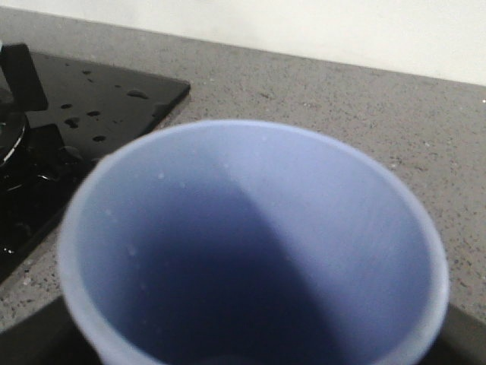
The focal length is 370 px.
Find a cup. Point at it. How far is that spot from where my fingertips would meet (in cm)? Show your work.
Where the fingertips would meet: at (248, 275), depth ~ 11.7 cm
Cup: at (226, 242), depth ~ 11.3 cm
Ahead = object depth - fingertip depth = 11.3 - 11.7 = -0.4 cm
Right of the fingertips ~ -0.7 cm
Down from the fingertips ~ -1.1 cm
Straight-line distance = sqrt(ahead**2 + right**2 + down**2) = sqrt((-0.4)**2 + (-0.7)**2 + (-1.1)**2) = 1.4 cm
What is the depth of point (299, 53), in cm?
40.1
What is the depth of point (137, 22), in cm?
44.3
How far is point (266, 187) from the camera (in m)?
0.104
